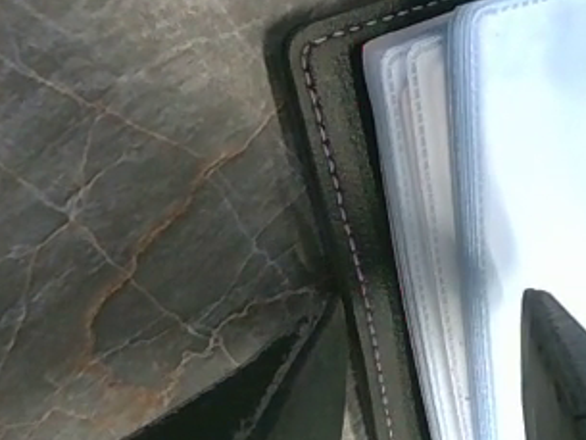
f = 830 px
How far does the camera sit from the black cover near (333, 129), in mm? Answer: Its depth is about 135 millimetres.
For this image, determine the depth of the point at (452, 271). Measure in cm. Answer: Maybe 15.0 centimetres.
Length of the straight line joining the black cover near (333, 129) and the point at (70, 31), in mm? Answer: About 41 millimetres.
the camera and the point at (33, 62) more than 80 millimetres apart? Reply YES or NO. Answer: YES
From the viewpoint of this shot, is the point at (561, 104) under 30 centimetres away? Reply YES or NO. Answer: YES
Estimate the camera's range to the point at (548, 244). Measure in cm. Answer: 15.4 centimetres.
